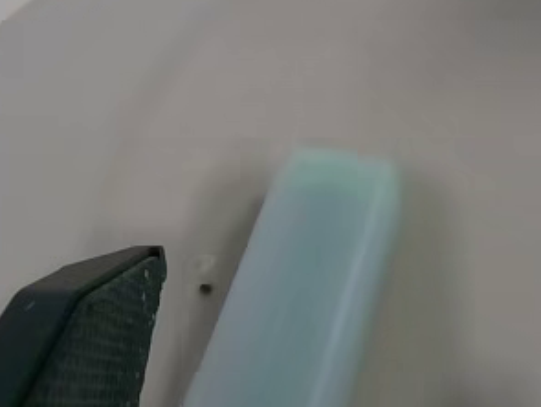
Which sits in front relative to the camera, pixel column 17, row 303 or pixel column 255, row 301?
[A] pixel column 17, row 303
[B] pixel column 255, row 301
[A] pixel column 17, row 303
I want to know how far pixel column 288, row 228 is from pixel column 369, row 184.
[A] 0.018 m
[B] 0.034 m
[A] 0.018 m
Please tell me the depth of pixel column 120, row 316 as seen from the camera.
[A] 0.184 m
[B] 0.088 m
[B] 0.088 m
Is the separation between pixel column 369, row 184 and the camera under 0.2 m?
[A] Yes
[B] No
[A] Yes
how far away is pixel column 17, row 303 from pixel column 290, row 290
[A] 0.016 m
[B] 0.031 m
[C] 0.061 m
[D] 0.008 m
[C] 0.061 m
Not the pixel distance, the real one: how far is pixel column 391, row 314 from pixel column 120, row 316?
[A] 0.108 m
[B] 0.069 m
[B] 0.069 m
